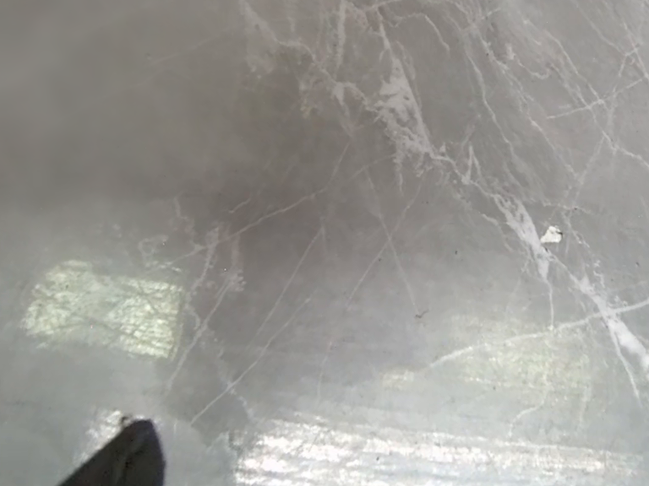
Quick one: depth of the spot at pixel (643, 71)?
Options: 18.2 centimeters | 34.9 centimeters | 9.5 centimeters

18.2 centimeters

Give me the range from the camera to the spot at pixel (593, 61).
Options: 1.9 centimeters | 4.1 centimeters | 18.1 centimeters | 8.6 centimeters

18.1 centimeters

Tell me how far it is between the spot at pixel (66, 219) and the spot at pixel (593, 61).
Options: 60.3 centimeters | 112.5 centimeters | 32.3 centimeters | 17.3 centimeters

17.3 centimeters

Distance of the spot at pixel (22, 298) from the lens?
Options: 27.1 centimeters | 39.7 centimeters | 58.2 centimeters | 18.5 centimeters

18.5 centimeters

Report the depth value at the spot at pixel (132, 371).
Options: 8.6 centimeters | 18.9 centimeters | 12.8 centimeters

18.9 centimeters

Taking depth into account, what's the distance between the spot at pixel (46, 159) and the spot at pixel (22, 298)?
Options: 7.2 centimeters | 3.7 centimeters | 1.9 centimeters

3.7 centimeters

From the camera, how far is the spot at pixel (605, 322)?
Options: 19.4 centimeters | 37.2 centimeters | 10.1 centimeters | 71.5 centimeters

19.4 centimeters

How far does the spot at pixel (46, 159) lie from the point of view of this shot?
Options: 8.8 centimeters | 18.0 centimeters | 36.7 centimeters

18.0 centimeters

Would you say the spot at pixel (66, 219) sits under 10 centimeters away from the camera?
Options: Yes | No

No

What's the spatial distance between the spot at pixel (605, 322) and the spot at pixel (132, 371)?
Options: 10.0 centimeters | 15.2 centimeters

15.2 centimeters

